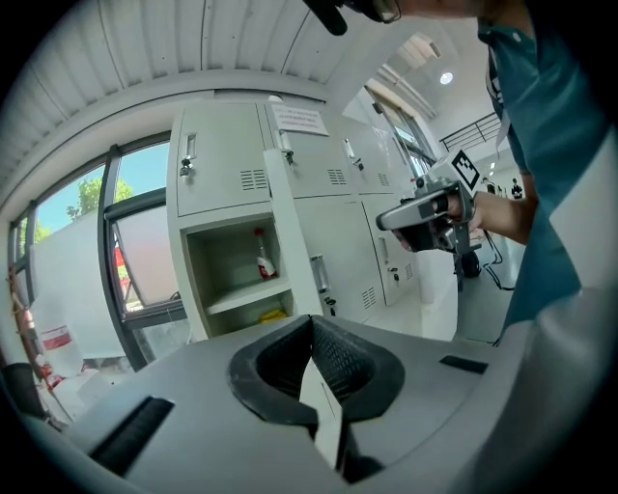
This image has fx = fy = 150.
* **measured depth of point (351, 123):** 62.2 centimeters
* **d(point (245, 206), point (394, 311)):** 69.8 centimeters
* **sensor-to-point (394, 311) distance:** 55.4 centimeters
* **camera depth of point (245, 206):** 36.9 centimeters
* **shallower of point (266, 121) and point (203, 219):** point (203, 219)
